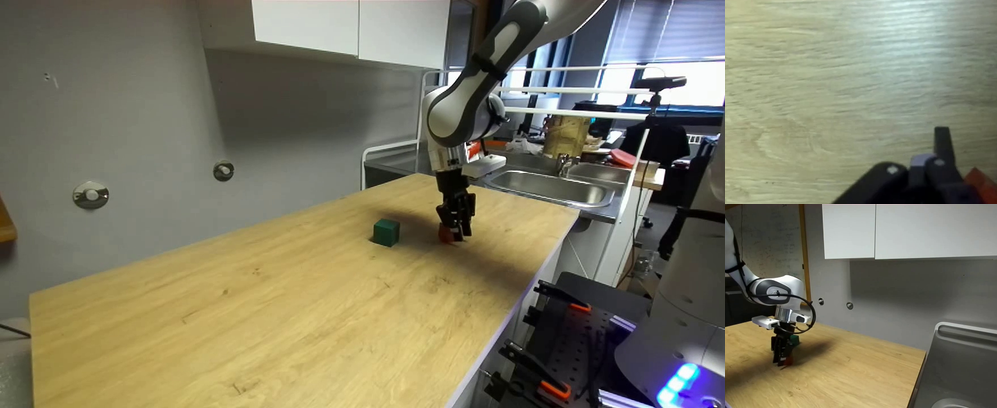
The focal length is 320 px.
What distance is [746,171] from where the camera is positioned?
207 millimetres

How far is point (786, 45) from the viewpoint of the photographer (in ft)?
0.67

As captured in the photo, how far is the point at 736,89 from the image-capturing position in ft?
0.69

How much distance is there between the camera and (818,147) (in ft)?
0.65

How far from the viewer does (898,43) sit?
19.1 centimetres

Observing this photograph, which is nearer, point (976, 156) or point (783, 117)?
point (976, 156)

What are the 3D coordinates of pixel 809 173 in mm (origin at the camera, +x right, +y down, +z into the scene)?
(-30, 43, 199)

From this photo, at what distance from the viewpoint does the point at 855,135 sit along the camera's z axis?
0.636 ft

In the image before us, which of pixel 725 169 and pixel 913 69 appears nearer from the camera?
pixel 913 69

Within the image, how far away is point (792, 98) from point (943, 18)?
0.10 metres

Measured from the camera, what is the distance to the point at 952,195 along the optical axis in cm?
9.3

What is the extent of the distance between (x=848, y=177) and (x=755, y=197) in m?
0.06

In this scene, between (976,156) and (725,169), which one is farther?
(725,169)

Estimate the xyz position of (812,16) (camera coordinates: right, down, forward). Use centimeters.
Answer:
(-2.8, -5.1, 20.2)

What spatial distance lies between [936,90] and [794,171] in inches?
3.86

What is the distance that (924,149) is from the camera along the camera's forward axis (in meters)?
0.18

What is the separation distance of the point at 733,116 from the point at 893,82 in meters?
0.10

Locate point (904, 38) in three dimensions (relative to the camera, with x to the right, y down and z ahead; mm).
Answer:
(26, -37, 190)

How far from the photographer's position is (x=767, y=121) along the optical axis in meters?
0.20

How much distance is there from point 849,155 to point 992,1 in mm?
124
